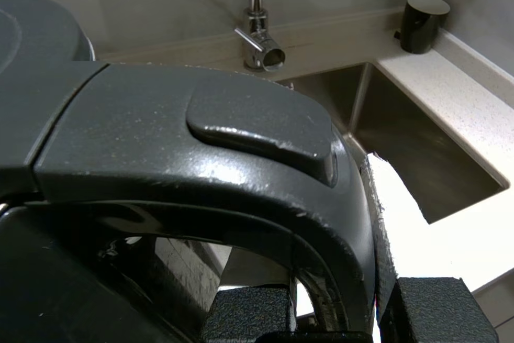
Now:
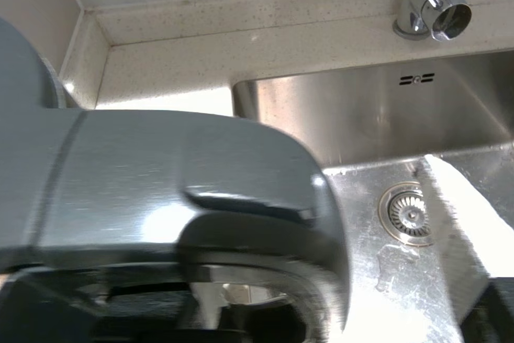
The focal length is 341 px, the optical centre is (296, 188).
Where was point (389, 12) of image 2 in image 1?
[240, 55]
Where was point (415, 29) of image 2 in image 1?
[258, 64]
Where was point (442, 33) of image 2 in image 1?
[270, 66]
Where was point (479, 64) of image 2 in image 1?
[305, 83]
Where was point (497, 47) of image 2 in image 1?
[313, 71]
